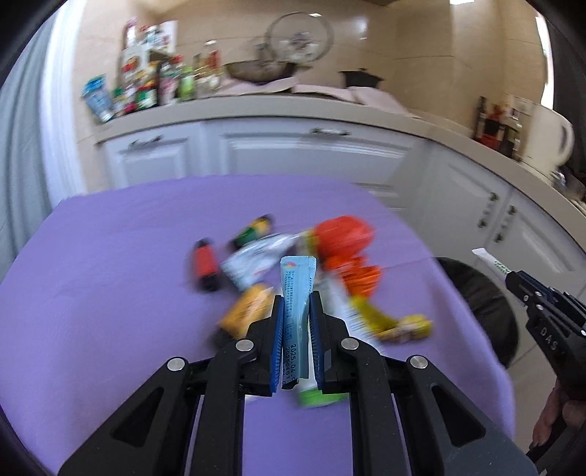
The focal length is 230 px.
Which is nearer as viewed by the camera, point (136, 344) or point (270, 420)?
point (270, 420)

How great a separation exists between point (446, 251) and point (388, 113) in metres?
0.520

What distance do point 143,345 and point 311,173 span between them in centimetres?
68.6

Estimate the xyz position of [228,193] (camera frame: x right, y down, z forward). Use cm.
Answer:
(-12.2, -9.5, 38.4)

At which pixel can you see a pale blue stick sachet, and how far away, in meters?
(297, 293), 0.120 meters

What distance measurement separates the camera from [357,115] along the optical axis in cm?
59.7

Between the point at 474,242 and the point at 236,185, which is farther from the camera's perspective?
the point at 474,242

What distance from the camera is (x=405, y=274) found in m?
0.249

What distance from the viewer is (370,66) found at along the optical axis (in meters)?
0.902

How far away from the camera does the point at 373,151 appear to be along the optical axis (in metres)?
0.696

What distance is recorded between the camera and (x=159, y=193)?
0.375 meters

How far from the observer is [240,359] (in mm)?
69

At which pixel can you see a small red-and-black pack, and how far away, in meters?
(205,265), 0.214 meters

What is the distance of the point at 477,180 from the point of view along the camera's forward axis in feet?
1.657

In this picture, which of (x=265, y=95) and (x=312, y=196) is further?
(x=265, y=95)

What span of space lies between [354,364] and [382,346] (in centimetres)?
12.8

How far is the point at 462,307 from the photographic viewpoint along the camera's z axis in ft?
0.674

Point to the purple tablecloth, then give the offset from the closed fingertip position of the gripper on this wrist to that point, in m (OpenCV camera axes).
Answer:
[109, 256], offset (-0.258, -0.020, 0.101)

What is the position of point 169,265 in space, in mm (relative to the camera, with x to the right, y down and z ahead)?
(-148, 23, 233)

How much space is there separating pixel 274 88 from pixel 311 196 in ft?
1.612
